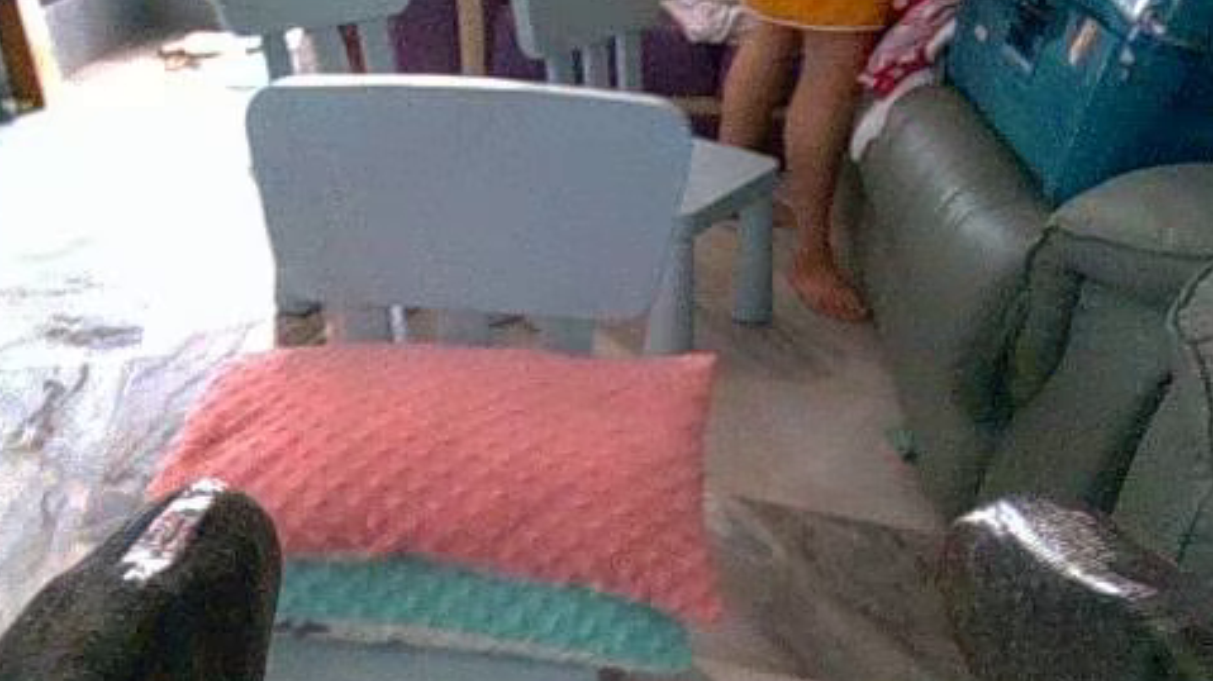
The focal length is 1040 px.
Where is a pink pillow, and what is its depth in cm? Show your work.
Location: (533, 464)
Opposite edges: (161, 468), (703, 488)
Size in pixels = √((703 − 161)² + (488 − 468)²) = 542 px
True size ≈ 40.3 cm
Depth = focal length × true size / size in pixels = 1040 × 40.3 / 542 = 77.3 cm
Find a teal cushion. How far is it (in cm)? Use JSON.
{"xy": [403, 598], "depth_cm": 77.4}
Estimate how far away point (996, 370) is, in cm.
109.8
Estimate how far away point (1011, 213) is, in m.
1.12
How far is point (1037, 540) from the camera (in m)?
0.09
